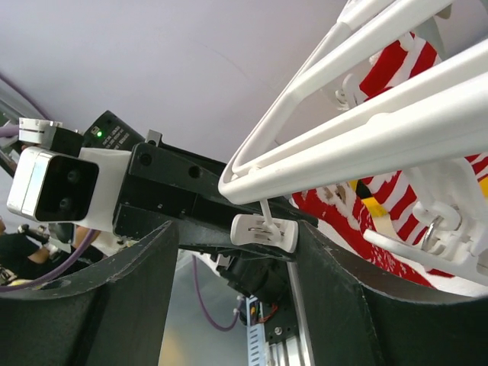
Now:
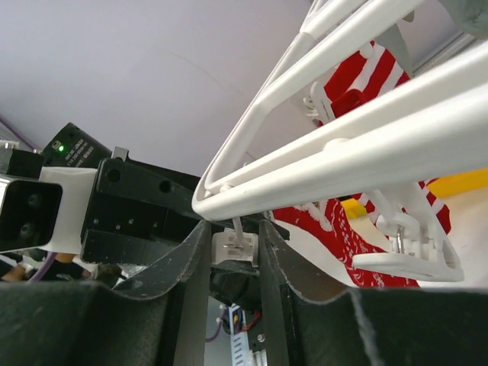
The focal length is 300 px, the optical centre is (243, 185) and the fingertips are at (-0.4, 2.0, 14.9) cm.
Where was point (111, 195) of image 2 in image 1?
[142, 178]
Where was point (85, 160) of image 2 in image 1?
[120, 146]
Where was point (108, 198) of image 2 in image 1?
[140, 181]
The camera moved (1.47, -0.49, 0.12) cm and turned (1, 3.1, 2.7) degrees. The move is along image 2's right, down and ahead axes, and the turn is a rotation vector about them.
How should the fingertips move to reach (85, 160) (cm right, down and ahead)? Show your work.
Match in image 1: (120, 146)
Lens distortion: small, but the parallax is too slight for a reliable depth
Depth by eye ≈ 24.8 cm
Right of the camera ≈ -13.3 cm
Down from the camera ≈ -2.1 cm
Offset = (right, down, depth) - fingertips = (-13.3, -2.1, 24.8) - (-0.4, 2.0, 14.9) = (-12.9, -4.1, 9.9) cm
Between the fingers? no
